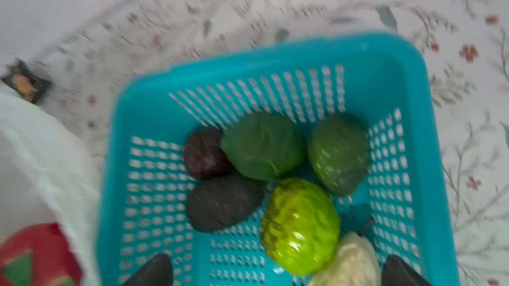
Suppose a sound pulse were emitted from the camera. Which would it hit sooner, the dark snack packet @ x=30, y=85 or the green fruit @ x=301, y=221? Answer: the green fruit
Suppose the dark snack packet @ x=30, y=85 gets packed so it sits right over the green fruit @ x=301, y=221. In the photo, does the dark snack packet @ x=30, y=85 move right or left? Answer: right
If my eyes are on the green fruit @ x=301, y=221 and I'm where the camera is, should I glance left or right to spot the dark snack packet @ x=30, y=85? Answer: left
Would the green fruit @ x=301, y=221 need a longer hook than the dark snack packet @ x=30, y=85 to pull it in to the camera? Answer: no
A person stands in front of the camera, facing it. Which of their hands, right or left, is farther from the teal basket @ x=361, y=74? Answer: right
